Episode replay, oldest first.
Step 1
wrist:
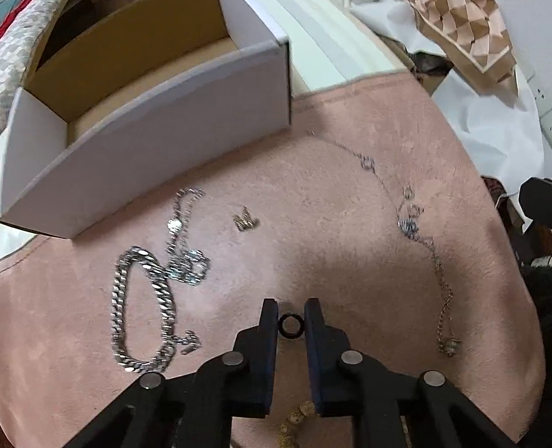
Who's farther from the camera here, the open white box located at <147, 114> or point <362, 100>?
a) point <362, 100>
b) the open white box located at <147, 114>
a)
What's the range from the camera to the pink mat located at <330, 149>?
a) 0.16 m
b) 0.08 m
a)
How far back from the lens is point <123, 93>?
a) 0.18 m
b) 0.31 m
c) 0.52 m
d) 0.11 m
a)
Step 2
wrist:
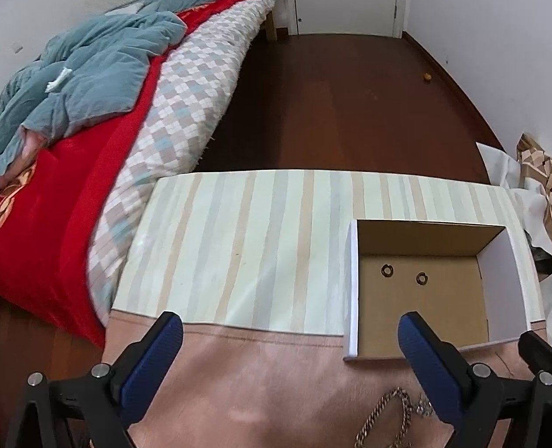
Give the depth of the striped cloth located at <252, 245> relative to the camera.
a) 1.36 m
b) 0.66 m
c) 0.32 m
c)
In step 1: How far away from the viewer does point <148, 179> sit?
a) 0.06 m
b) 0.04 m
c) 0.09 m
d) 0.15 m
d)
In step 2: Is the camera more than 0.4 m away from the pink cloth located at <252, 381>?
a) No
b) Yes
a)
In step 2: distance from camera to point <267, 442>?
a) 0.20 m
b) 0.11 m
a)
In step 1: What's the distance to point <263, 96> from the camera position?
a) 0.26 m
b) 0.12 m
b)
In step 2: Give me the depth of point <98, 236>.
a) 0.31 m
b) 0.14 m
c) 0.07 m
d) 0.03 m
a)
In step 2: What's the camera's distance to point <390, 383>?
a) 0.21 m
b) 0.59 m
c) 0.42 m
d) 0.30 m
a)
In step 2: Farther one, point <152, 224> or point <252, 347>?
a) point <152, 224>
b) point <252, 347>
a)
